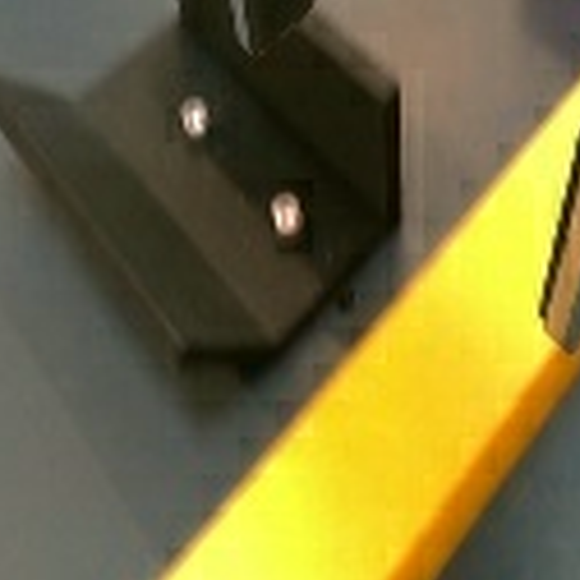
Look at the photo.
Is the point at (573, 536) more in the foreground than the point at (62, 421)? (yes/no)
yes
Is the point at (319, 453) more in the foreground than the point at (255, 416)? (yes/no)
yes
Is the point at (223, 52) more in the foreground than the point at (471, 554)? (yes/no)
no
